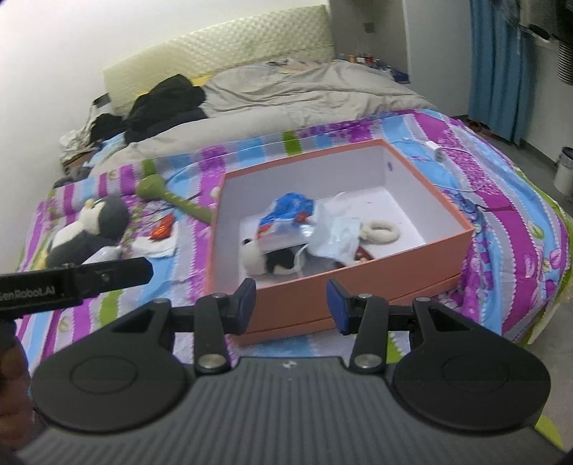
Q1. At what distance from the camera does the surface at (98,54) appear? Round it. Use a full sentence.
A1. The distance from the camera to the surface at (98,54) is 140 cm.

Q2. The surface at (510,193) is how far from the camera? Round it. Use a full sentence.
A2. The distance from the camera to the surface at (510,193) is 44 cm.

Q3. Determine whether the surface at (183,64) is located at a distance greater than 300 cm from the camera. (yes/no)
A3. no

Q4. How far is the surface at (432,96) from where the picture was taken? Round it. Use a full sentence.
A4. The z-distance from the camera to the surface at (432,96) is 175 cm.

